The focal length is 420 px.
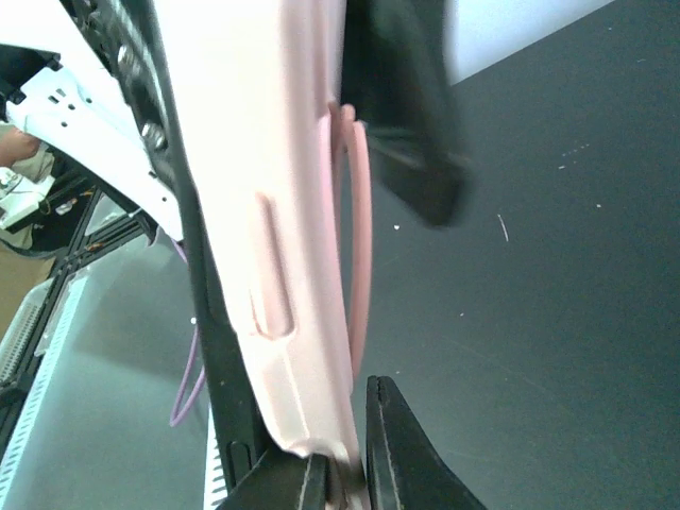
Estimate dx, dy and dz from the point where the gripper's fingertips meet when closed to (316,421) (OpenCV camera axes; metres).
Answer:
(-0.005, -0.011, -0.039)

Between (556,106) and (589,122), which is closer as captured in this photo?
(589,122)

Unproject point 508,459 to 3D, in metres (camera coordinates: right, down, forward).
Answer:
(0.135, 0.159, 0.321)

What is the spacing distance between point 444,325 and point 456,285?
4.9 centimetres

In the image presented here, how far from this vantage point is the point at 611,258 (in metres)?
0.38

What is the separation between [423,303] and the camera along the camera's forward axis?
0.45m

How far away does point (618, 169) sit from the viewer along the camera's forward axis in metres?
0.43

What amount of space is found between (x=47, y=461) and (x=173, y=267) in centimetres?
32.5

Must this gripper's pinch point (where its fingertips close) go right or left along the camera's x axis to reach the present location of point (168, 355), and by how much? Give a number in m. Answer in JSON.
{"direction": "left", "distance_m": 0.238}

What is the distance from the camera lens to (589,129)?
488mm

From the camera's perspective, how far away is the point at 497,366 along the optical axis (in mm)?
370

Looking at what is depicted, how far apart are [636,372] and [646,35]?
47.2 cm

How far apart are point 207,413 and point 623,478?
0.40 meters

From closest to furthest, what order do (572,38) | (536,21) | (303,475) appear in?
(303,475) → (572,38) → (536,21)

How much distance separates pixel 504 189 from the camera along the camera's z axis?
490 mm

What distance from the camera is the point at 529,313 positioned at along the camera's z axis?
0.39 m

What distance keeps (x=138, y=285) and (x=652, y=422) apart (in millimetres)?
729

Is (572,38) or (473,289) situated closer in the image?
(473,289)

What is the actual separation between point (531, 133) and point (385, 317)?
0.999ft

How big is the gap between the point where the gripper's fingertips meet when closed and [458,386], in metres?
0.31

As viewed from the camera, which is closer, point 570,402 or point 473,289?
point 570,402

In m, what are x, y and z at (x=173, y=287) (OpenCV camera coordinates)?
(-0.265, 0.051, 0.677)

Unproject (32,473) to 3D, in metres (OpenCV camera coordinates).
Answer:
(-0.413, 0.296, 0.561)

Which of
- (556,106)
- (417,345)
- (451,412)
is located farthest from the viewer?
(556,106)

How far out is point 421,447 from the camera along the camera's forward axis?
6.6cm

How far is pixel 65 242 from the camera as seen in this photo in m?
1.43

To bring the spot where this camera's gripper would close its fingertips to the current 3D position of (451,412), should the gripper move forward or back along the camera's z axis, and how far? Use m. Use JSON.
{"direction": "forward", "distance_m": 0.268}
